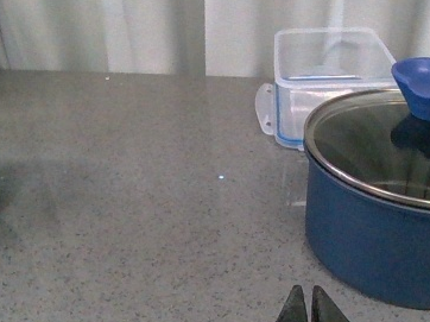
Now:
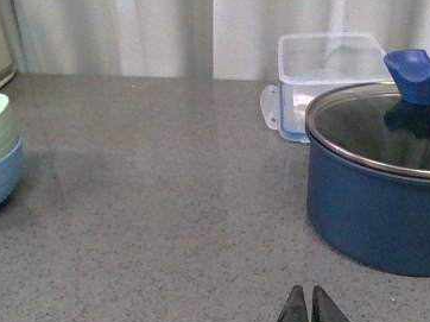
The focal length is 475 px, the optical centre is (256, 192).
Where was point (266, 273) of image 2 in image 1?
[261, 307]
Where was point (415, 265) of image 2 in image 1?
[424, 299]
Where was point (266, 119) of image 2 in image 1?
[261, 123]
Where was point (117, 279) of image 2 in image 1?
[97, 315]
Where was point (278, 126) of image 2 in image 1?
[274, 131]
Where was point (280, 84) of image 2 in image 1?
[277, 87]
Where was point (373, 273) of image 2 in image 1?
[378, 306]
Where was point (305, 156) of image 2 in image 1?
[304, 166]
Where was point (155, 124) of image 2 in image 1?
[143, 128]
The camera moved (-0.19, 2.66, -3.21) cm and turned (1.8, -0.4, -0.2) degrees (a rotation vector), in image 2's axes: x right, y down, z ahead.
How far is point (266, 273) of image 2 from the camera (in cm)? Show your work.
Match in image 1: (261, 307)
Lens distortion: small
With the camera's turn undone = (261, 307) rotated by (-1.8, 0.4, 0.2) degrees = (264, 323)
Shift in y = 323 − 273 = 50 px
Pixels from centre = 323 − 192 = 131 px
Depth = (focal length × move down − pixels from centre × move ahead) / shift = (475 × 2.66 − 131 × (-3.21)) / 50 = (1263.5 − (-420.51)) / 50 = 1684.01 / 50 = 33.7 cm
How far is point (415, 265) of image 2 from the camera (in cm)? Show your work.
Match in image 1: (424, 299)
Lens distortion: small
With the camera's turn undone = (424, 299) rotated by (-1.8, 0.4, 0.2) degrees = (429, 316)
Shift in y = 316 − 265 = 51 px
Pixels from centre = 316 − 192 = 124 px
Depth = (focal length × move down − pixels from centre × move ahead) / shift = (475 × 2.66 − 124 × (-3.21)) / 51 = (1263.5 − (-398.04)) / 51 = 1661.54 / 51 = 32.6 cm
